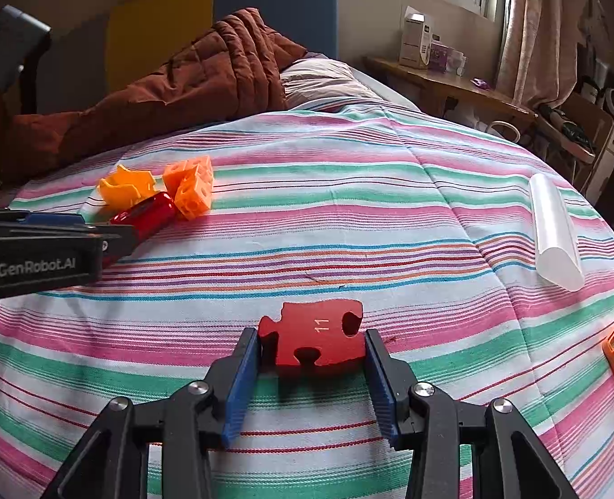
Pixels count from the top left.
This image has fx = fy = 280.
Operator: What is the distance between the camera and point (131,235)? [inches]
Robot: 5.7 inches
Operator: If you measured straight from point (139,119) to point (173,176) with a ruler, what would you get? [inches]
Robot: 6.6 inches
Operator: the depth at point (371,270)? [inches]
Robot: 6.1 inches
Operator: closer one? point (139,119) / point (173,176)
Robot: point (173,176)
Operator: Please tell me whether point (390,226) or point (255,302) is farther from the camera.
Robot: point (390,226)
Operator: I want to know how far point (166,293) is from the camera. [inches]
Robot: 5.5 inches
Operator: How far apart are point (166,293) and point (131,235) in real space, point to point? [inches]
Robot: 1.7 inches
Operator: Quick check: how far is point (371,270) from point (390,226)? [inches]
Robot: 1.8 inches
